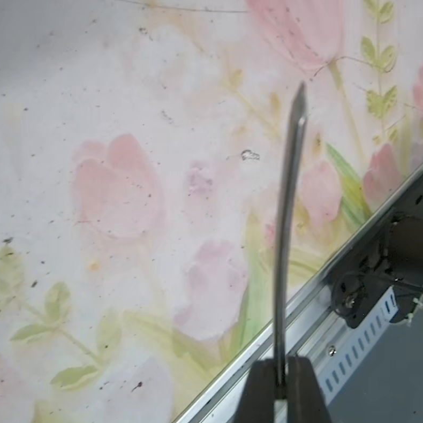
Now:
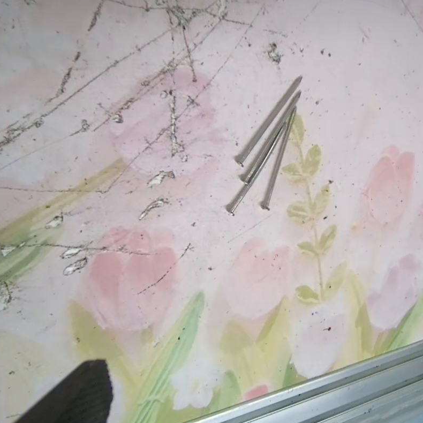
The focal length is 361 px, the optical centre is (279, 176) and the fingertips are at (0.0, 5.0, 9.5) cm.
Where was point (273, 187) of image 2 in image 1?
out of view
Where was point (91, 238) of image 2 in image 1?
out of view
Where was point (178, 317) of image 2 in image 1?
out of view
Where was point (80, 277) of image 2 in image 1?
out of view
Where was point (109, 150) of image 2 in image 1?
out of view
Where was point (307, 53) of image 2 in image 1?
out of view
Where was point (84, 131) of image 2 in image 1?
out of view
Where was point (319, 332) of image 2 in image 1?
[128, 396]
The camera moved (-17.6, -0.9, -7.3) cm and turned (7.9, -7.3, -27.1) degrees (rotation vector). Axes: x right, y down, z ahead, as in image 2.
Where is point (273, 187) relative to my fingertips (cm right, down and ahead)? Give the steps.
Same point in image 1: out of view, so can't triangulate
Depth by eye ≈ 27.3 cm
Right of the camera = (x - centre x) · depth / focal length = (273 - 279) · 27.3 / 361 = -0.5 cm
Down from the camera = (y - centre y) · depth / focal length = (187 - 176) · 27.3 / 361 = 0.8 cm
From the fingertips = (right, down, depth) - fingertips = (-0.5, 0.8, 27.3) - (0.0, 5.0, 9.5) = (-0.5, -4.2, 17.8) cm
Would the fingertips close on that exact spot? no
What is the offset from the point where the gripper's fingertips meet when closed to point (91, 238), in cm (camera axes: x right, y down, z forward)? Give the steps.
Same point in image 1: out of view, so can't triangulate
Depth by eye ≈ 22.8 cm
Right of the camera ≈ -11.9 cm
Down from the camera ≈ 3.7 cm
From the fingertips = (right, down, depth) - fingertips = (-11.9, 3.7, 22.8) - (0.0, 5.0, 9.5) = (-11.9, -1.3, 13.3) cm
Would the fingertips close on that exact spot? no
